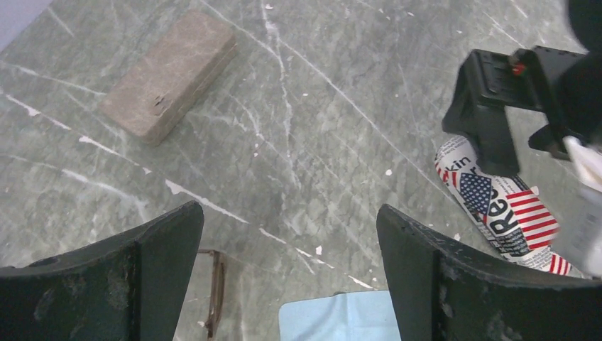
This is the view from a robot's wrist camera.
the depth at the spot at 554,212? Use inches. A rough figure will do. Approx. 13 inches
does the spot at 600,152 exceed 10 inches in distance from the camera No
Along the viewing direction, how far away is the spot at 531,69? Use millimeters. Approx. 210 millimeters
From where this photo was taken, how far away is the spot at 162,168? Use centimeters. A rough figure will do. Approx. 33 centimeters
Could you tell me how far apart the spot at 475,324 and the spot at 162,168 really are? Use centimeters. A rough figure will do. Approx. 32 centimeters
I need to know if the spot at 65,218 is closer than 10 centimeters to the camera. No
